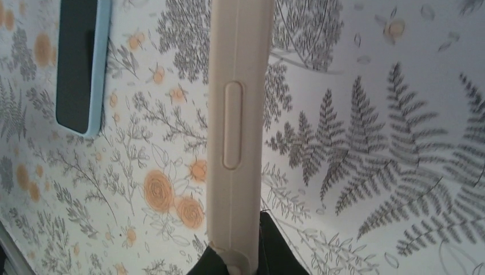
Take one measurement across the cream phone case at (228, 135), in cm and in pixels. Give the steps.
Real size ≈ 1.2 cm
Edge pixels: (208, 134), (261, 137)
Size in pixels = √((261 - 208)² + (137 - 134)²) = 53 px
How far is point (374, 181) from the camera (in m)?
0.142
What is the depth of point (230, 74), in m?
0.051
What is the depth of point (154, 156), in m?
0.228
